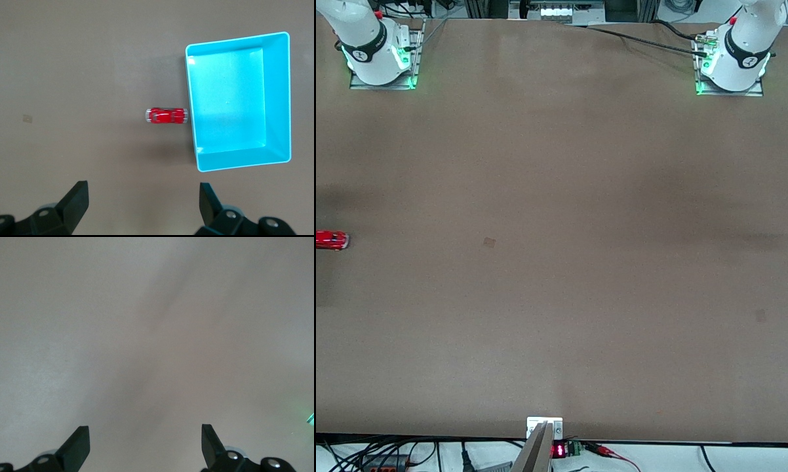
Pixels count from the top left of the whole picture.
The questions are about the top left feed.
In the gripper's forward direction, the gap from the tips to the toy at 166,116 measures 14.7 in.
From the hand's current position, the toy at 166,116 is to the right.
